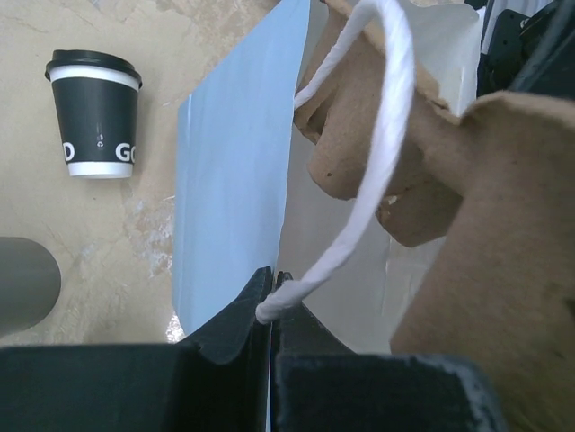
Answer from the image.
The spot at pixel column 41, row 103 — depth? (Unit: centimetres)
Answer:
about 40.9 cm
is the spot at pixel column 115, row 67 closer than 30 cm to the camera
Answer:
no
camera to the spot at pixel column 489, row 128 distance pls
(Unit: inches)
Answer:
about 2.8 in
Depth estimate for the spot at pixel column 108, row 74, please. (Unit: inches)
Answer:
about 13.8 in
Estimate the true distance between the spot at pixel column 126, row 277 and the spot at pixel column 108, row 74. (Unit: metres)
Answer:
about 0.220 m
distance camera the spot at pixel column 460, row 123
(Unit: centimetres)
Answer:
about 7.5 cm
